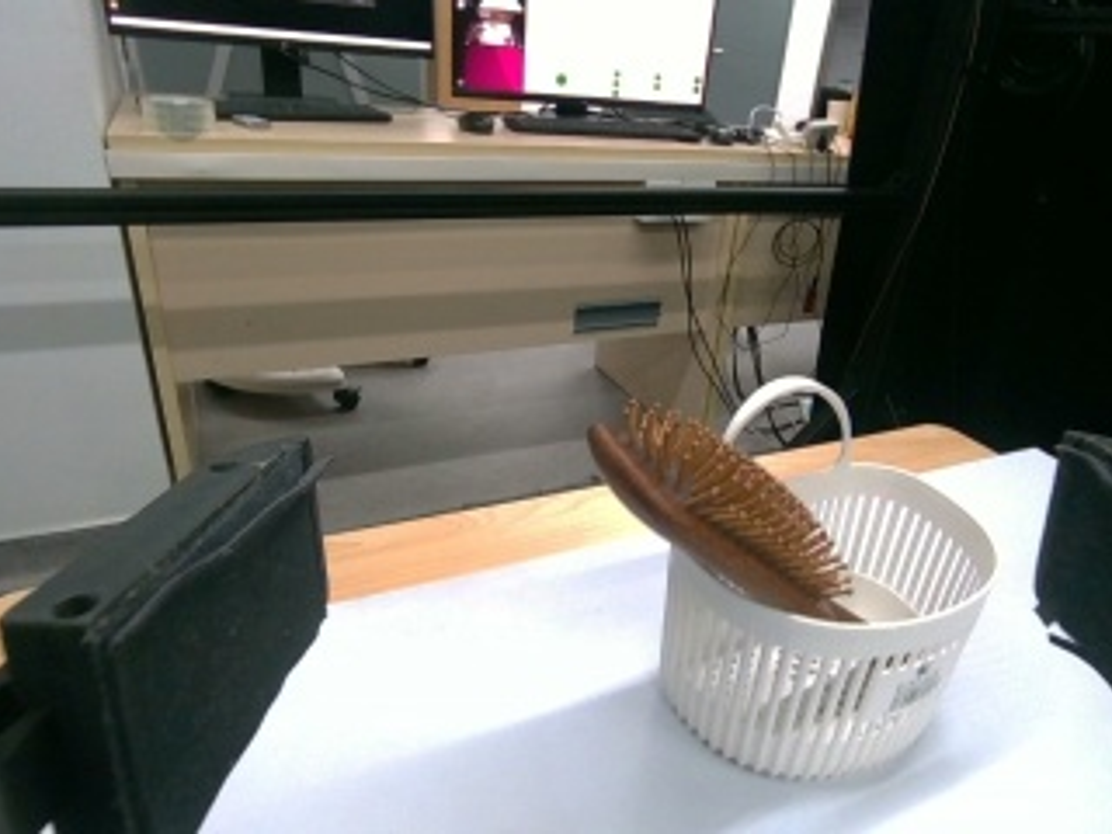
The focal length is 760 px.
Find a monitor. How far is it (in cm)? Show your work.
Location: (578, 57)
Opposite edges: (436, 57), (710, 57)
Size in pixels = 710 - 436 = 274 px
Actual size ≈ 64.5 cm
Depth = focal length × actual size / size in pixels = 760 × 64.5 / 274 = 178.9 cm
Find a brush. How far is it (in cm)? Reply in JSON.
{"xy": [696, 491], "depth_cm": 27.4}
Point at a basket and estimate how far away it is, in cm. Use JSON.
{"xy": [804, 693], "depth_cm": 31.6}
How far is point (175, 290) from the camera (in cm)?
126.0
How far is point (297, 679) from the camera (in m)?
0.376
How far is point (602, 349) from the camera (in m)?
2.276
